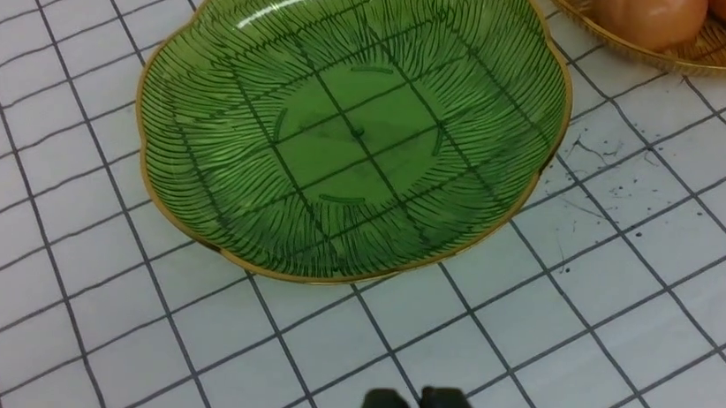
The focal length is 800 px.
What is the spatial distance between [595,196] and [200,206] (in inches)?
8.84

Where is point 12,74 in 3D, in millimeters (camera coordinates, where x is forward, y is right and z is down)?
(553, -234, -86)

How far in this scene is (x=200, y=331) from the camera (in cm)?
43.0

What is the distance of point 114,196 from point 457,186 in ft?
0.672

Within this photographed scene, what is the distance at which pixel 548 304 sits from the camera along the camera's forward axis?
1.364 ft

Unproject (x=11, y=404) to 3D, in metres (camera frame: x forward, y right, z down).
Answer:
(0.421, -0.183, 0.105)

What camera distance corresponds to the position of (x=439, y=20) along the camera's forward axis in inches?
20.56

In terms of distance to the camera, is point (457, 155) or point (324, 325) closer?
point (324, 325)

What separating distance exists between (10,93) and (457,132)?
0.974 ft

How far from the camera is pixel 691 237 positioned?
1.404ft

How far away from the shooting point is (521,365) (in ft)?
1.310

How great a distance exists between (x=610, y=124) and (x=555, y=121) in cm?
5.1

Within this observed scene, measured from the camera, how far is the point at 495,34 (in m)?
0.503

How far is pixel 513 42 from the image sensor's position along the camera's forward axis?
49.3cm

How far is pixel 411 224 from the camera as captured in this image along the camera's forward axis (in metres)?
0.450

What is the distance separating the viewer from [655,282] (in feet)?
1.365

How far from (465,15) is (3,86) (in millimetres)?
308

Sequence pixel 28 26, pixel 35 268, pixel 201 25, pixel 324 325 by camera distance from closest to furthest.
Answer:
pixel 324 325, pixel 35 268, pixel 201 25, pixel 28 26

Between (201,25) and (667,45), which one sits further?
(201,25)

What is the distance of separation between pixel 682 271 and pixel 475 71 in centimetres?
17.8

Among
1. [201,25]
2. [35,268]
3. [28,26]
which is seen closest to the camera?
[35,268]

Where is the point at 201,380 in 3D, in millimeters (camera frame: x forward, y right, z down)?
(415, -84, 92)

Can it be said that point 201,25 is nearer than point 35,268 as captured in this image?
No
